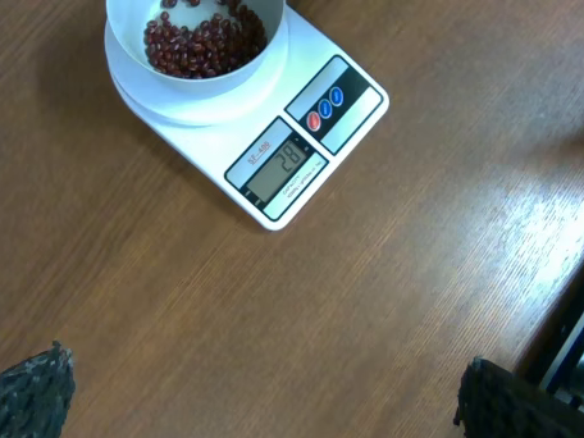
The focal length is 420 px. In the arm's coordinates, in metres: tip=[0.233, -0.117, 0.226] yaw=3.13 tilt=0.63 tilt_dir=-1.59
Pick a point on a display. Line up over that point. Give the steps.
Display: at (286, 162)
Spot straight below the gripper: (267, 326)
Gap right in the picture ≈ 0.013 m
Gap up in the picture ≈ 0.129 m
Picture right, in the arm's axes = (cos(yaw), sin(yaw)) = (cos(3.13), sin(3.13)) = (-1.000, 0.012)
Picture up, in the arm's axes = (-sin(yaw), cos(yaw)) = (-0.012, -1.000)
Move = gap right × picture right + gap up × picture up = 0.013 × (-1.000, 0.012) + 0.129 × (-0.012, -1.000) = (-0.015, -0.129) m
Goal = tip + move = (0.233, -0.117) + (-0.015, -0.129) = (0.218, -0.246) m
Distance to move = √((-0.015)² + (-0.129)²) = 0.130 m
Lined up before moving (within 0.02 m)? 0.130 ≥ 0.02, so no
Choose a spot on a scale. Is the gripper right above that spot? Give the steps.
Scale: at (268, 135)
Spot straight below the gripper: (267, 326)
Gap right in the picture ≈ -0.002 m
Gap up in the picture ≈ 0.149 m
Picture right, in the arm's axes = (cos(yaw), sin(yaw)) = (cos(3.13), sin(3.13)) = (-1.000, 0.012)
Picture up, in the arm's axes = (-sin(yaw), cos(yaw)) = (-0.012, -1.000)
Move = gap right × picture right + gap up × picture up = -0.002 × (-1.000, 0.012) + 0.149 × (-0.012, -1.000) = (0.000, -0.149) m
Goal = tip + move = (0.233, -0.117) + (0.000, -0.149) = (0.233, -0.266) m
Distance to move = √(0.000² + (-0.149)²) = 0.149 m
Lined up (within 0.02 m)? 0.149 ≥ 0.02, so no
